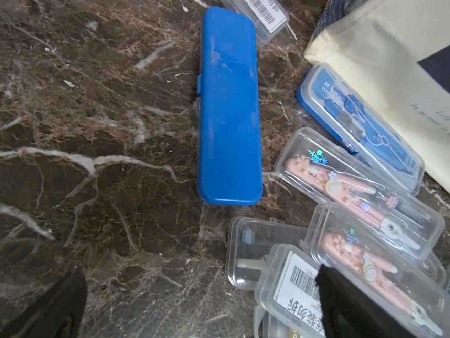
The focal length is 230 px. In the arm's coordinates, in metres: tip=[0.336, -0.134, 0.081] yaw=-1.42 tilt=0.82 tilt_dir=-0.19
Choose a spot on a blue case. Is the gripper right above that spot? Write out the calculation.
Blue case: at (228, 105)
Going straight down, the gripper lands at: (166, 258)
Error right in the picture ≈ 0.041 m
Error up in the picture ≈ 0.106 m
Picture right, in the arm's axes = (cos(yaw), sin(yaw)) = (cos(-1.42), sin(-1.42)) = (0.150, -0.989)
Picture up, in the arm's axes = (-sin(yaw), cos(yaw)) = (0.989, 0.150)
Move = error right · picture right + error up · picture up = 0.041 · (0.150, -0.989) + 0.106 · (0.989, 0.150) = (0.111, -0.025) m
Target = tip + move = (0.336, -0.134) + (0.111, -0.025) = (0.447, -0.159) m
Length of the move = √(0.111² + (-0.025)²) = 0.114 m
Lined up (within 0.02 m)? 0.114 ≥ 0.02, so no
